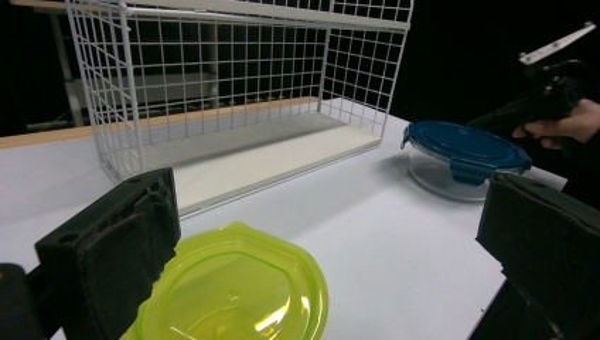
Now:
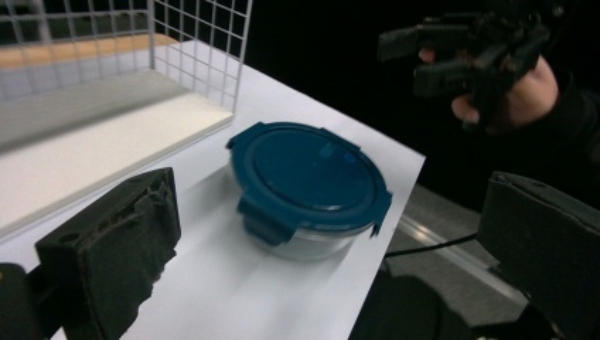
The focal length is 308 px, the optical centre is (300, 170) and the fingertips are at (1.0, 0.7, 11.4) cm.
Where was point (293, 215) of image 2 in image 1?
[457, 156]
